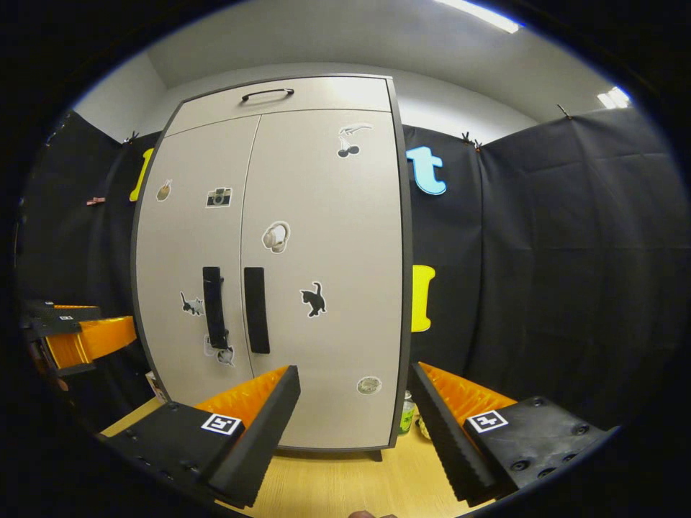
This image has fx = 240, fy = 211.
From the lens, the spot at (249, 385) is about 11 cm away.
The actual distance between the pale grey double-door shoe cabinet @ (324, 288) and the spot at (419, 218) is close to 85 cm.
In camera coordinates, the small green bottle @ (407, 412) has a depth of 47 cm.
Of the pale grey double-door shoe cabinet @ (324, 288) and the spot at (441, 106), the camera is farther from the spot at (441, 106).
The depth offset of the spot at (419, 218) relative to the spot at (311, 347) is 71 cm.
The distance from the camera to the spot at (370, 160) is 34 cm.
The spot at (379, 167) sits 34 cm from the camera.
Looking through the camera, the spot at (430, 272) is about 102 cm away.
